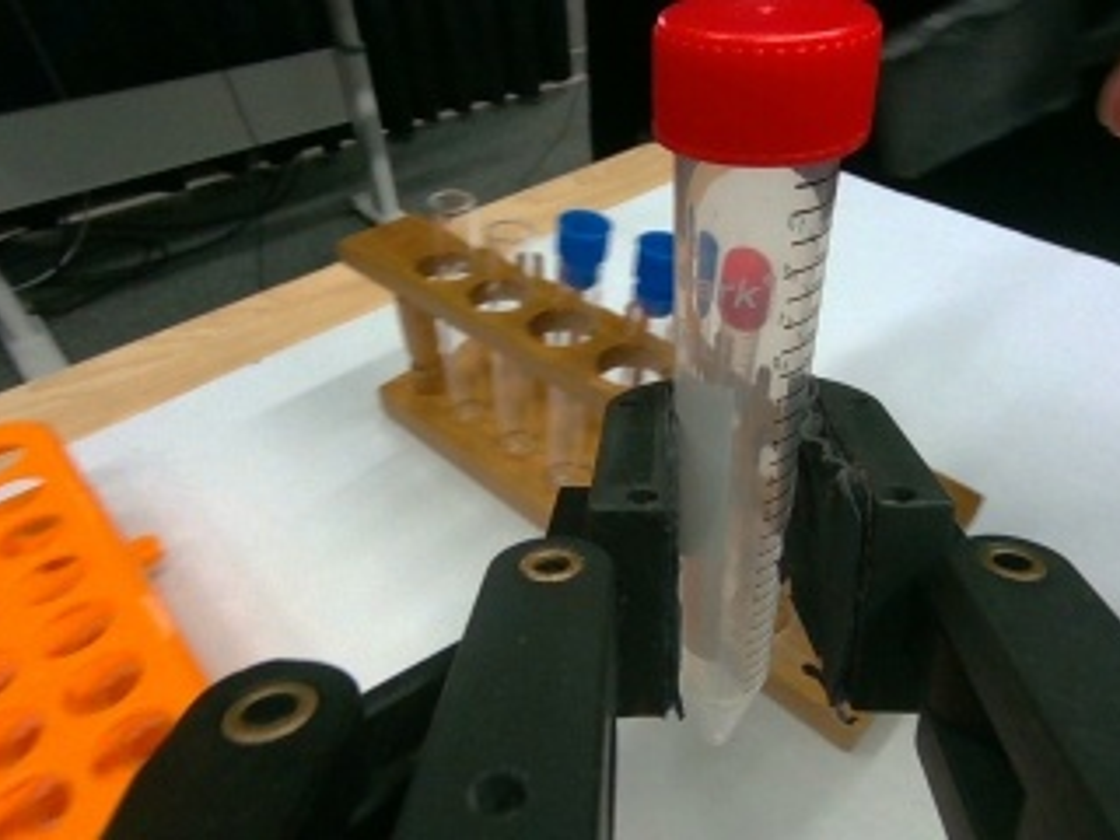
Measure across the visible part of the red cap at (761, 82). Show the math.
Actual size ≈ 1.8 cm
Edge pixels: (656, 82), (873, 82)
Size in pixels = 873 − 656 = 217 px
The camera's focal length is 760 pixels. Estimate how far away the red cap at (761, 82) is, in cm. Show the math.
Distance from the camera = focal length × actual size / size in pixels = 760 × 1.8 / 217 = 6.3 cm
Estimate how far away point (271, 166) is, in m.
2.038
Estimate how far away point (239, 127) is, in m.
1.522
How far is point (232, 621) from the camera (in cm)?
25.8
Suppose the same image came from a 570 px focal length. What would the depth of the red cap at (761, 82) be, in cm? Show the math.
Distance from the camera = focal length × actual size / size in pixels = 570 × 1.8 / 217 = 4.7 cm
